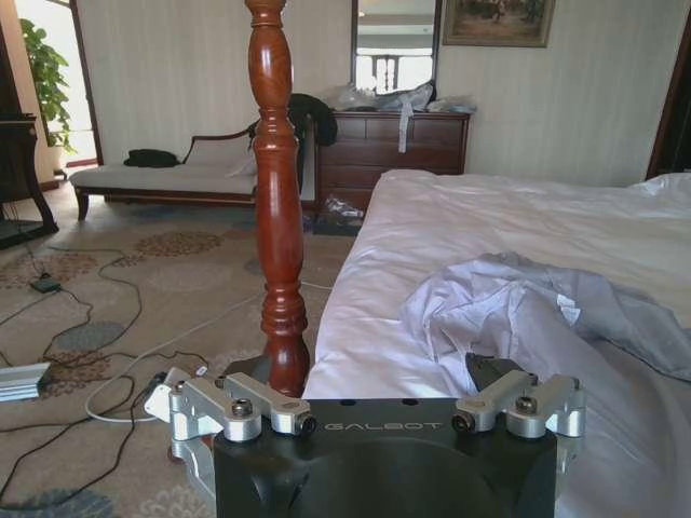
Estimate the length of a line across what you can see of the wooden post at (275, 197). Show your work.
True span ≈ 8.2 cm
Edges: (256, 198), (298, 196)
Span in the image = sqrt((298 - 256)^2 + (198 - 196)^2) = 42 px
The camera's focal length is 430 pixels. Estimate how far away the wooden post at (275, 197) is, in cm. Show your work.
Distance = focal length * true span / span in the image = 430 * 8.2 / 42 = 84.0 cm
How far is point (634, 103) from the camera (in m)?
3.410
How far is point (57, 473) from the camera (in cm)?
110.3
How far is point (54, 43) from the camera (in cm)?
477.6
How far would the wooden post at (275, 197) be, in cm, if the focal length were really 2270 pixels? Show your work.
Distance = focal length * true span / span in the image = 2270 * 8.2 / 42 = 443.2 cm
